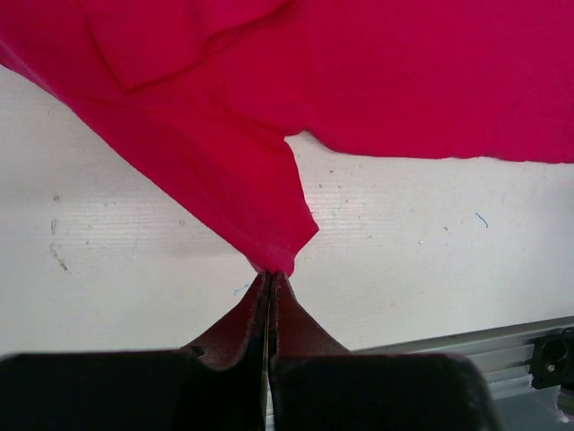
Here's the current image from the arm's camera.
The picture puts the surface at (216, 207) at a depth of twenty-nine centimetres.
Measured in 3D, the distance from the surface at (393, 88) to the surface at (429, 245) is sixteen centimetres.
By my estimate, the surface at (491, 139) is thirty-four centimetres from the camera.
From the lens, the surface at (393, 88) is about thirty centimetres away.
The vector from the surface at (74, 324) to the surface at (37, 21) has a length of twenty-three centimetres.
